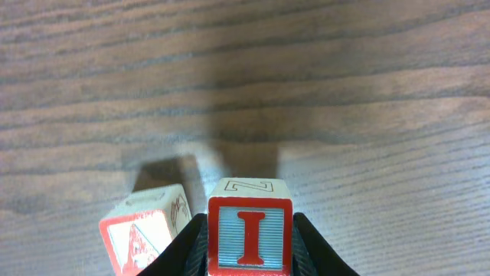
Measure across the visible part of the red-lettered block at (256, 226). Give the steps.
Physical span ≈ 2.8 cm
Endpoints: (208, 226), (292, 226)
Span in pixels = 292 − 208 = 84 px
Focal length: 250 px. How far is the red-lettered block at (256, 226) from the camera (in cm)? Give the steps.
Distance from the camera = focal length × physical span / span in pixels = 250 × 2.8 / 84 = 8.3 cm
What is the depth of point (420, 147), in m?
0.13
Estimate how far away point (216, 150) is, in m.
0.13
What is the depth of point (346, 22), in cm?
11.8
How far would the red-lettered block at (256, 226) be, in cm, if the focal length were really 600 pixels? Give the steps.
Distance from the camera = focal length × physical span / span in pixels = 600 × 2.8 / 84 = 20.0 cm
